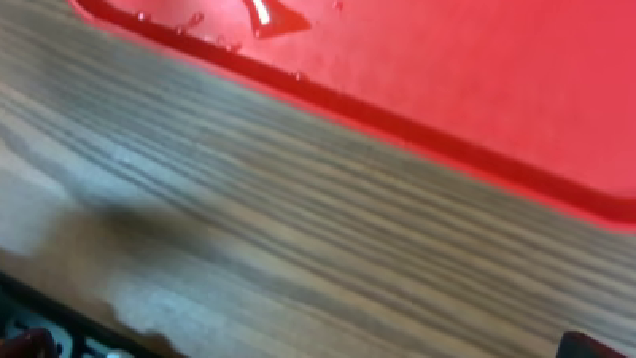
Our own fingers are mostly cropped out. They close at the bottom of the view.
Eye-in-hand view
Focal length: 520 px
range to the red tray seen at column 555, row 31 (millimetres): 267
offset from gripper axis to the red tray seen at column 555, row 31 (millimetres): right by 129 and up by 24
